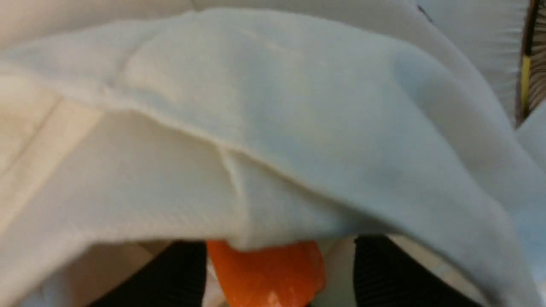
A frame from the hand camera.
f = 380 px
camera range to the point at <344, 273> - 164 millimetres
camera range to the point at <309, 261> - 127 millimetres
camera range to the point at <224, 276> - 128 millimetres
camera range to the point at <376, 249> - 100 millimetres
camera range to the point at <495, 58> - 193 millimetres
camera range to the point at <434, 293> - 80 millimetres
